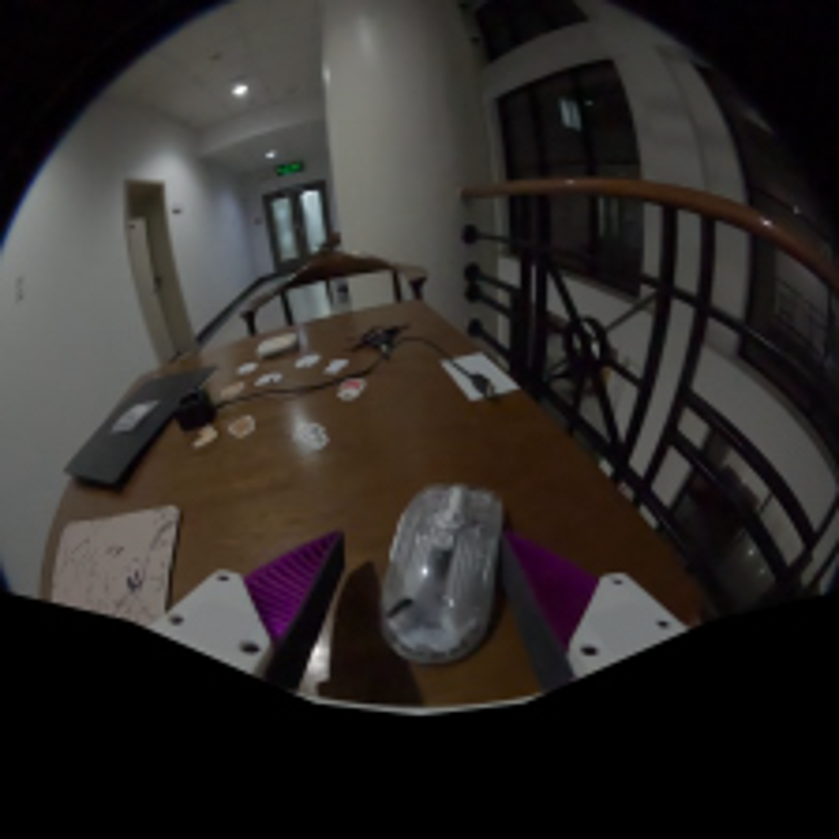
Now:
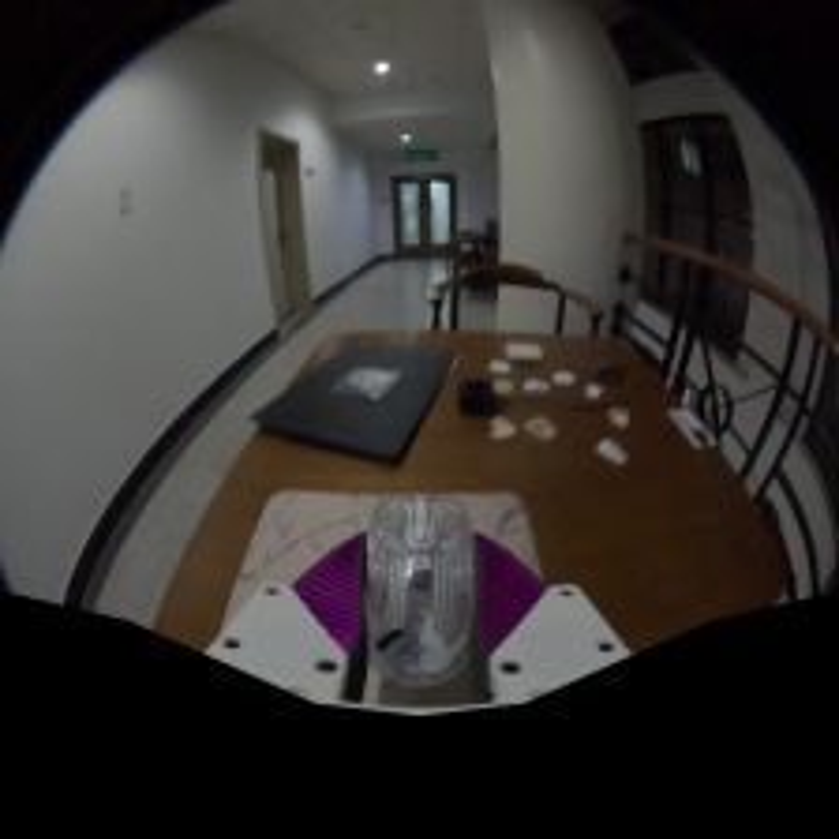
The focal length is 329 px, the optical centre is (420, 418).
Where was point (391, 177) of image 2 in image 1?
[262, 197]
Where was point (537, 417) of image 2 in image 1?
[244, 415]
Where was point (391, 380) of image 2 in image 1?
[148, 410]
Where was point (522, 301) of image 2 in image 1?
[366, 288]
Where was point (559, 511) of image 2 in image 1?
[208, 520]
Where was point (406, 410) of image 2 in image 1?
[140, 437]
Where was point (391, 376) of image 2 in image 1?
[149, 406]
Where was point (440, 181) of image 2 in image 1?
[310, 190]
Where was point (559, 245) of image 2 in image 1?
[392, 223]
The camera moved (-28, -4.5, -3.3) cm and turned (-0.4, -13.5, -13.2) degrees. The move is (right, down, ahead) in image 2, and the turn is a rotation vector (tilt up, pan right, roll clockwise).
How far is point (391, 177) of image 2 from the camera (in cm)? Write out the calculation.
In image 1: (262, 197)
Lens distortion: too large to triangulate
Estimated depth ≈ 549.4 cm
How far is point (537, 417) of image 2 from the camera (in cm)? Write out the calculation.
In image 1: (244, 415)
Lens distortion: too large to triangulate
Estimated depth ≈ 43.7 cm
